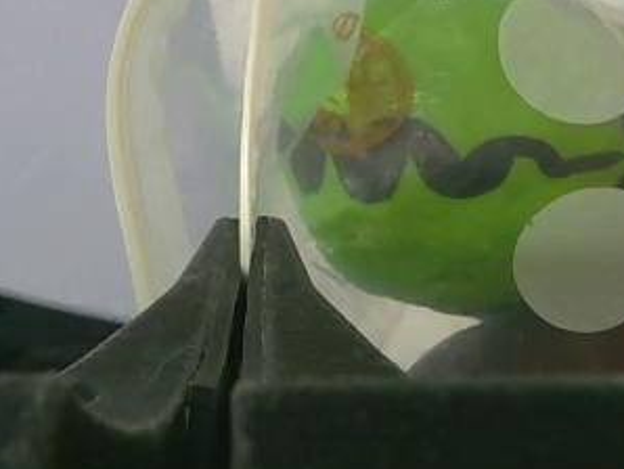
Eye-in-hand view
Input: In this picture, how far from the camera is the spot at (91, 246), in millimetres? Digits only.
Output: 687
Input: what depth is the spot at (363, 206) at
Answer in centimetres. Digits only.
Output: 16
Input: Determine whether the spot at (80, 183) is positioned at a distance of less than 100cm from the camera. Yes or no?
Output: Yes.
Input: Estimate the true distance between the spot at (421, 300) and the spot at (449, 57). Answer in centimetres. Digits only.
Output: 5
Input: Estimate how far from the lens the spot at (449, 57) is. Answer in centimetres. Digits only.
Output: 15
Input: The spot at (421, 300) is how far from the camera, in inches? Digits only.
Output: 6
